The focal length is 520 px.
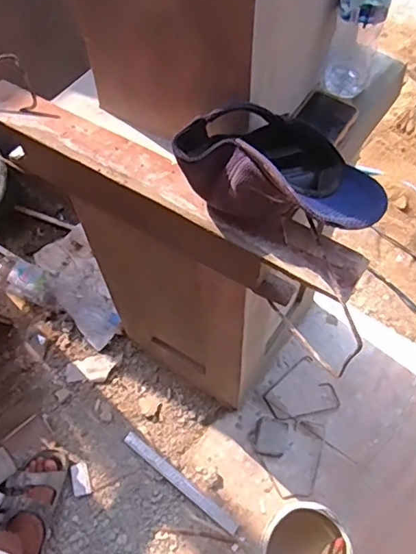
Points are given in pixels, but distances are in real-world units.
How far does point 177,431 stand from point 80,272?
479mm

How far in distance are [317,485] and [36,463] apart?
647mm

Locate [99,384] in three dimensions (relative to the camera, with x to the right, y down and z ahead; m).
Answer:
(-0.266, 0.262, 1.280)

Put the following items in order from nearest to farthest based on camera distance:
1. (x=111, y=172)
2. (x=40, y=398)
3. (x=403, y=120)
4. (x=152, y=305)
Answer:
(x=111, y=172) → (x=152, y=305) → (x=40, y=398) → (x=403, y=120)

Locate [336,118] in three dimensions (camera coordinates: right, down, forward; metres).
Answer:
(0.214, -0.265, 0.857)

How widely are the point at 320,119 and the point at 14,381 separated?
0.934m

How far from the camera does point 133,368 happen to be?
1.339 m

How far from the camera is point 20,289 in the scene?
1.263m

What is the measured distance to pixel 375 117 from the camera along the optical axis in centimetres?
79.4

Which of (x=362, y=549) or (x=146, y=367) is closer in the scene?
(x=362, y=549)

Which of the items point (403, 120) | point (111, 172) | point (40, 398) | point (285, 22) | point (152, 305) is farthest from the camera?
point (403, 120)

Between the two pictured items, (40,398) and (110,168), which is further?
(40,398)

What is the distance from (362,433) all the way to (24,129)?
102.1 cm

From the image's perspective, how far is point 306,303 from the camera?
133.6 centimetres

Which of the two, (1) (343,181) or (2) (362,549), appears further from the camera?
(2) (362,549)

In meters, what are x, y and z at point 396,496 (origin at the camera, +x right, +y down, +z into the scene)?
(0.436, 0.507, 1.205)

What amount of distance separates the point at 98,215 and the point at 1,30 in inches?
20.90

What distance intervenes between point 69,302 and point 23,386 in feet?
0.746

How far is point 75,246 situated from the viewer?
144.2 centimetres

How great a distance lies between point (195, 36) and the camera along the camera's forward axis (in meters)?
0.571

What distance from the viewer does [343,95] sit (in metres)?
0.762

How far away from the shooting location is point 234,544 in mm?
1161

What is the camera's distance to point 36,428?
1.213m
